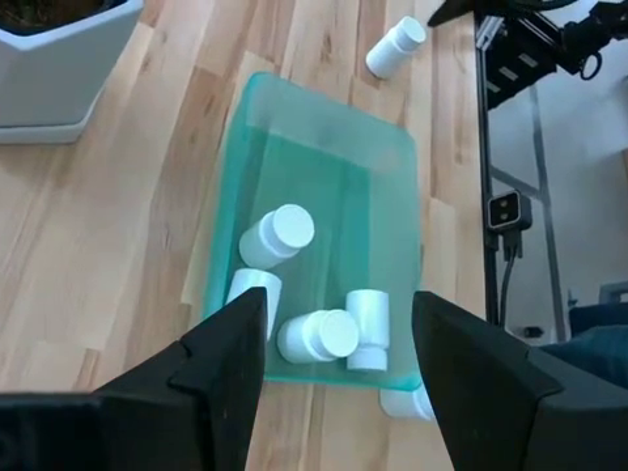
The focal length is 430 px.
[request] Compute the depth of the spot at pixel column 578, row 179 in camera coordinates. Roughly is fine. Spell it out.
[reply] Two hundred sixty-nine centimetres.
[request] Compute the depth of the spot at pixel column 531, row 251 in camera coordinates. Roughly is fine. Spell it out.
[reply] Two hundred nineteen centimetres.
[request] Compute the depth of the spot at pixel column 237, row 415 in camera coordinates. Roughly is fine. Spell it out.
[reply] Eight centimetres.
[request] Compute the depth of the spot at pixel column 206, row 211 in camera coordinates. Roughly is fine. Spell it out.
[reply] Thirty-seven centimetres.
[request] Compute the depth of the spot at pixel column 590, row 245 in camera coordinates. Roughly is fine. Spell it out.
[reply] Two hundred fifty-two centimetres.
